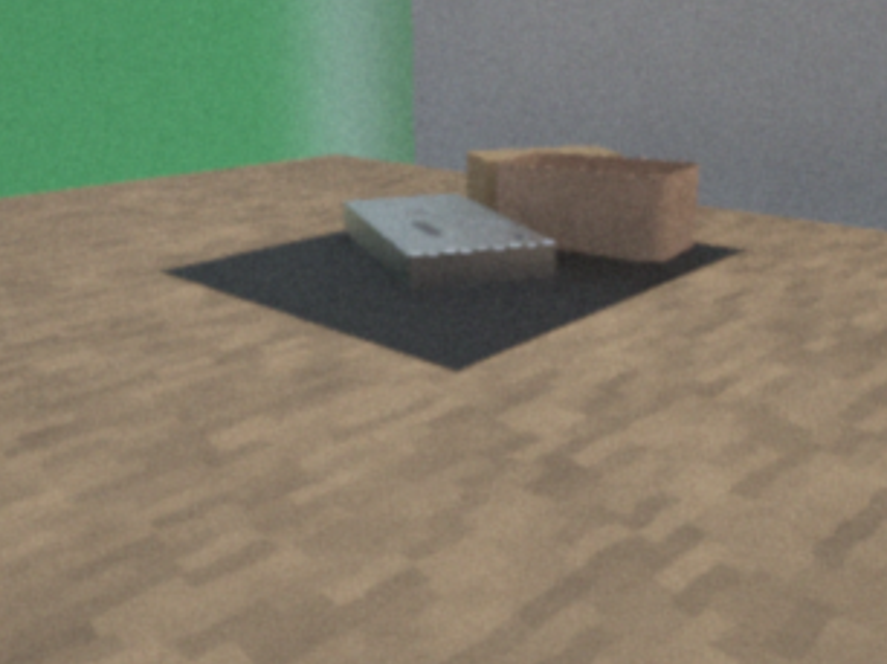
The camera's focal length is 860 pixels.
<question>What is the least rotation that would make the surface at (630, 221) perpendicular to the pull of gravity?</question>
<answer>About 90 degrees.</answer>
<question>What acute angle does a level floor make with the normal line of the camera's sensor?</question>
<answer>About 19 degrees.</answer>
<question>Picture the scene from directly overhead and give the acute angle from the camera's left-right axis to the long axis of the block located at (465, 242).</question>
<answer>About 71 degrees.</answer>
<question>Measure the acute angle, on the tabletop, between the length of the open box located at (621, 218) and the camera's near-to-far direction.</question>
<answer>About 55 degrees.</answer>
